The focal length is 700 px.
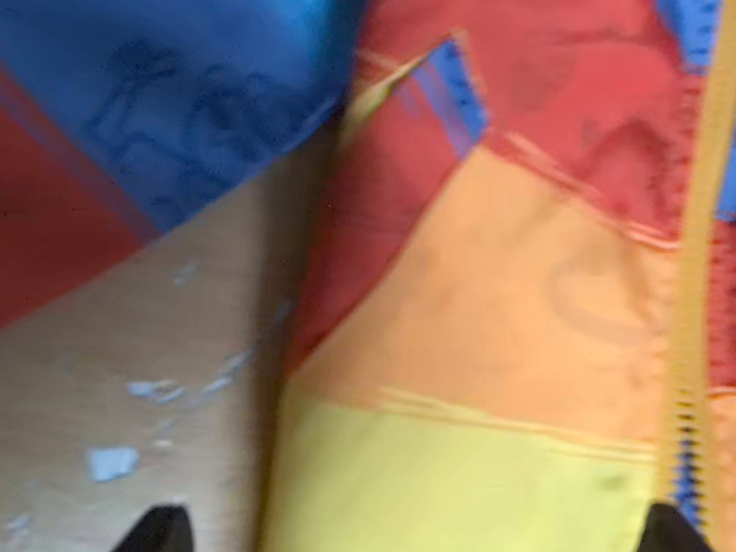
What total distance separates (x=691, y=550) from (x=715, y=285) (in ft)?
0.506

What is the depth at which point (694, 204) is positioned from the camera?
8.34 inches

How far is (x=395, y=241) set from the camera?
14.7cm

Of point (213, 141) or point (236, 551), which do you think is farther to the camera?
point (236, 551)

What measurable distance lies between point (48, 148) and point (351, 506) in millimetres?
87

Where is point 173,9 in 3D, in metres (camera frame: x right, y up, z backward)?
(-0.038, 0.049, -0.132)

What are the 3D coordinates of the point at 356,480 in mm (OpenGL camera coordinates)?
(-2, -37, -150)

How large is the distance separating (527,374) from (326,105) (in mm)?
81

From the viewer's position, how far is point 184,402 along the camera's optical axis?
0.153 m

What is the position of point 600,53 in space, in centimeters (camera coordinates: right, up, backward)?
(5.9, 5.3, -16.7)

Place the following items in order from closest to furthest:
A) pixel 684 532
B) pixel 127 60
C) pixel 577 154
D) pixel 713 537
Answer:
pixel 684 532
pixel 127 60
pixel 577 154
pixel 713 537

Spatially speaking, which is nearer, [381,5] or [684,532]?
[684,532]

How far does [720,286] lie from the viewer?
0.220m

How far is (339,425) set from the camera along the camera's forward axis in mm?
148

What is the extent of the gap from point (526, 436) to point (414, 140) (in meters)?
0.078

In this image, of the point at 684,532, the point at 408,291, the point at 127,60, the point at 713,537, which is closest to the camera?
the point at 684,532

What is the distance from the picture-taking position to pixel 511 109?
161 millimetres

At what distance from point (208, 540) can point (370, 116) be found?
89 millimetres

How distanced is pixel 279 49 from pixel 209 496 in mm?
89

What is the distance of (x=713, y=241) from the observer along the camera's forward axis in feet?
0.725

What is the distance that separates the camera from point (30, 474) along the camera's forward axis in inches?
5.51

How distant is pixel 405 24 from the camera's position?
14.0 cm

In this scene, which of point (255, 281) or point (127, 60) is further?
point (255, 281)
